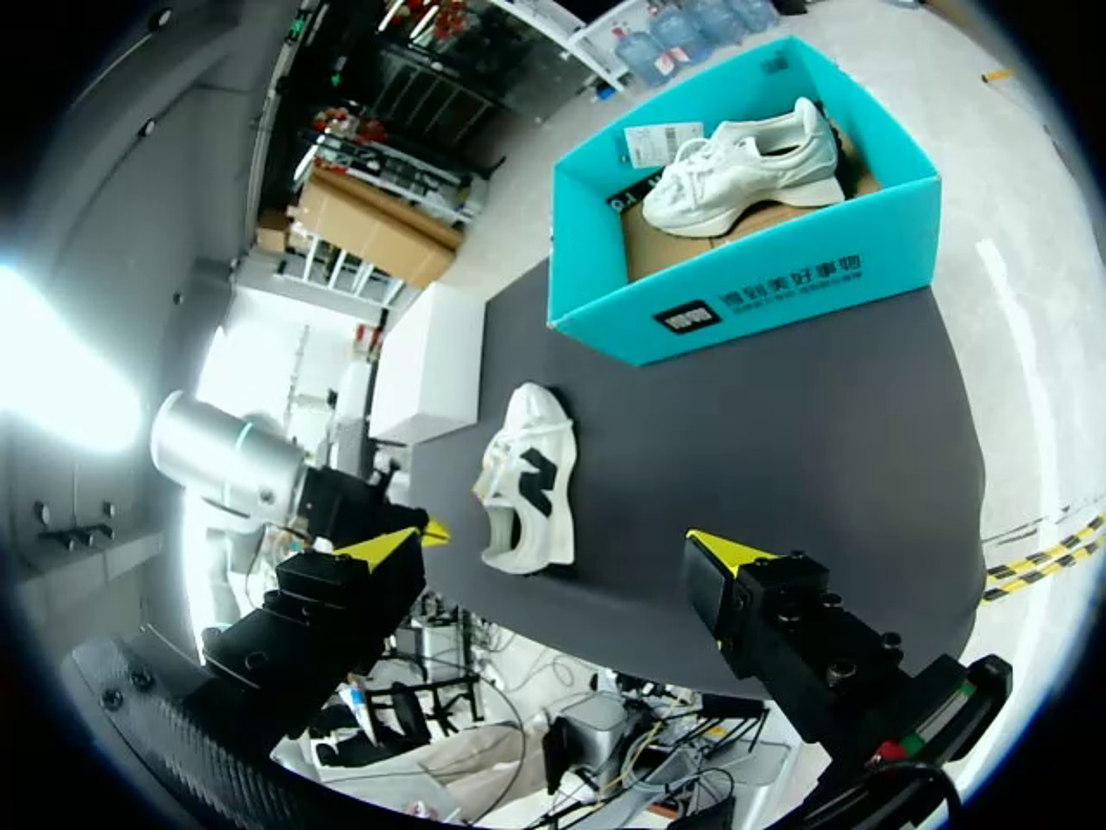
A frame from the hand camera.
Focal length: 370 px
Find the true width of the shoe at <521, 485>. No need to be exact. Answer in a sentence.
It's about 0.12 m across.
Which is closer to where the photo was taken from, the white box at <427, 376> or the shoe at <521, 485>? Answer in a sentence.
The shoe sits closer.
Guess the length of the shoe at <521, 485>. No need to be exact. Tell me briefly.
0.28 m end to end.
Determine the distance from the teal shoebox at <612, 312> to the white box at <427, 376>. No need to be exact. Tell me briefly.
Roughly 0.48 m in a straight line.
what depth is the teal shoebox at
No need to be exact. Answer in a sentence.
It's about 0.34 m away.
